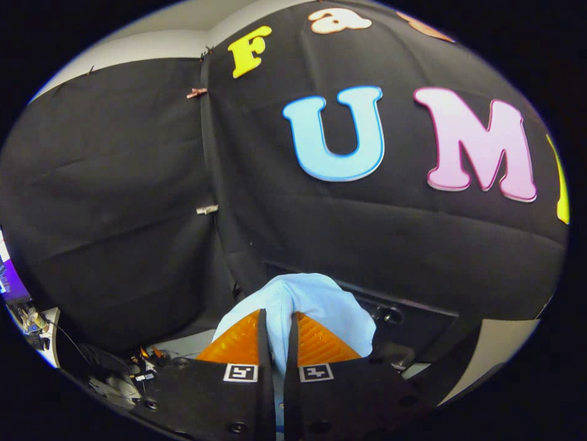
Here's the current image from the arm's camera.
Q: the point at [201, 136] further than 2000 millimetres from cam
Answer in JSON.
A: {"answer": false}
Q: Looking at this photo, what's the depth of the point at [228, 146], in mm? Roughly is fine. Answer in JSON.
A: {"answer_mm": 823}
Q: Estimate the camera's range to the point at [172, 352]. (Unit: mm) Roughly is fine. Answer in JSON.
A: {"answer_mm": 635}
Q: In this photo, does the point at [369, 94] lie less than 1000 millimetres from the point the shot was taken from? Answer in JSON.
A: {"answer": true}
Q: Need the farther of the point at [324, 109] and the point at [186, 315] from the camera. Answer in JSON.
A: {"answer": "point at [186, 315]"}
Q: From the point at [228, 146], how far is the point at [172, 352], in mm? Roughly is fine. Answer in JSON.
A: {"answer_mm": 1189}
